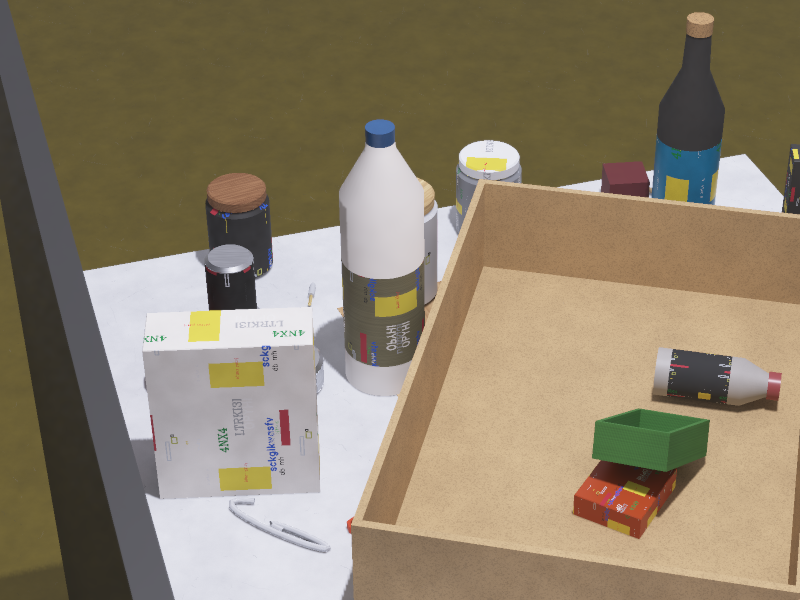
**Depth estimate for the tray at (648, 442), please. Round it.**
Roughly 6 feet.

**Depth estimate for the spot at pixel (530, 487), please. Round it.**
Roughly 6 feet.

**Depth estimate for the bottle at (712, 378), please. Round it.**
Roughly 6 feet.

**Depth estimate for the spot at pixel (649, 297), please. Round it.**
Roughly 7 feet.

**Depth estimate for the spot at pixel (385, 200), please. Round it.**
Roughly 6 feet.

